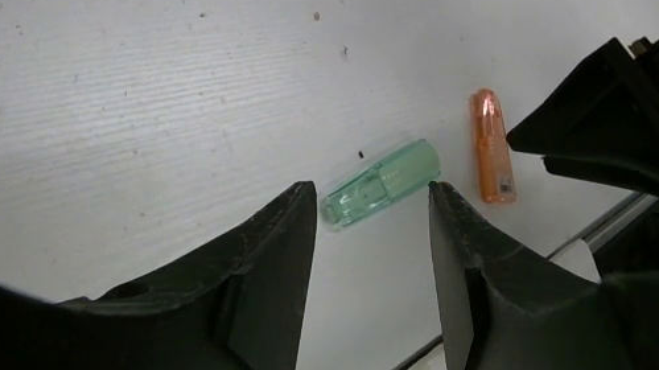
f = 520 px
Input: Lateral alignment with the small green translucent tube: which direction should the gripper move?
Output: Right
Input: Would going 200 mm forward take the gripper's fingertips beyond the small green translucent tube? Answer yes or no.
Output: Yes
